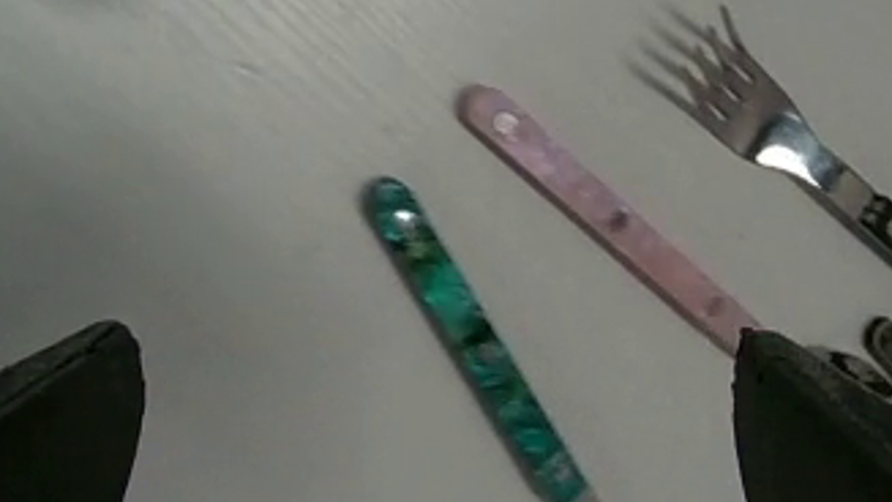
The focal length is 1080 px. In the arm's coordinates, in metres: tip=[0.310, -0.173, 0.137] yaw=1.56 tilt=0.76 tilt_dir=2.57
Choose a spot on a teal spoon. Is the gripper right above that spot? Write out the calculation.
Teal spoon: at (533, 437)
Going straight down, the gripper lands at: (212, 176)
Error right in the image ≈ 0.085 m
Error up in the image ≈ -0.083 m
Image right, in the arm's axes = (cos(yaw), sin(yaw)) = (cos(1.56), sin(1.56)) = (0.011, 1.000)
Image up, in the arm's axes = (-sin(yaw), cos(yaw)) = (-1.000, 0.011)
Move = error right · image right + error up · image up = 0.085 · (0.011, 1.000) + (-0.083) · (-1.000, 0.011) = (0.084, 0.084) m
Goal = tip + move = (0.310, -0.173) + (0.084, 0.084) = (0.394, -0.089) m
Length of the move = √(0.084² + 0.084²) = 0.119 m
Lined up (within 0.02 m)? 0.119 ≥ 0.02, so no
